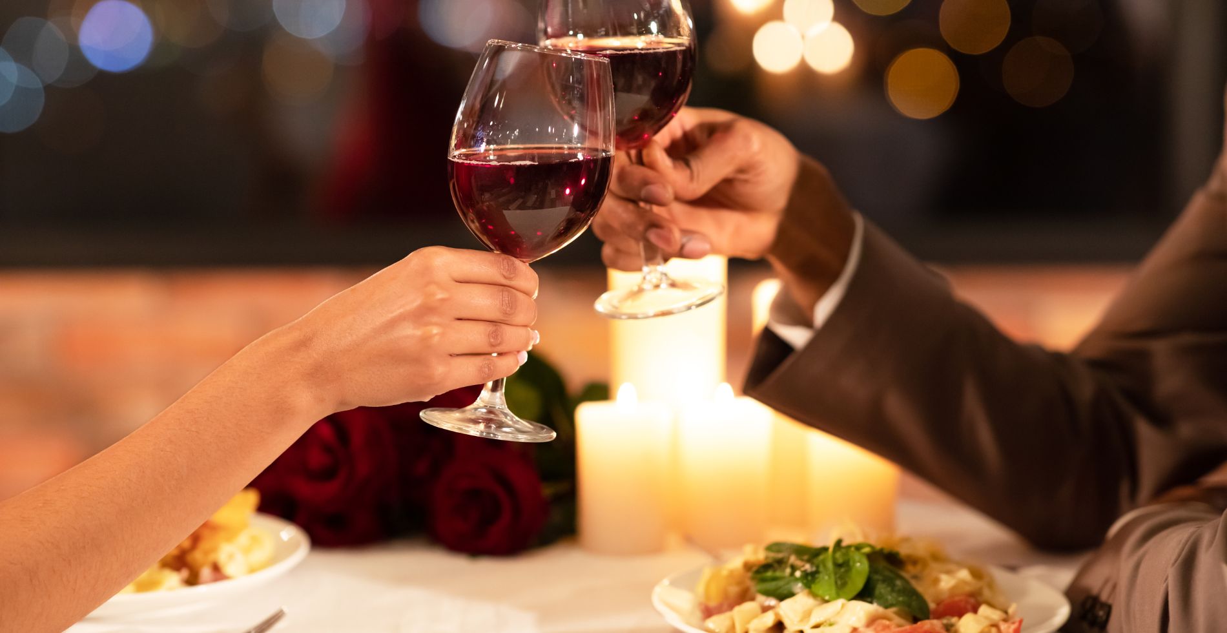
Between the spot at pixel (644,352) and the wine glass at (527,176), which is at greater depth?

The spot at pixel (644,352)

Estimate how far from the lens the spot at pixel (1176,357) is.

4.5 feet

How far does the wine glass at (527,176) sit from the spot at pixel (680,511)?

1.5 feet

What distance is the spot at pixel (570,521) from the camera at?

4.5 feet

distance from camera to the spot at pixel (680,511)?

4.6 feet

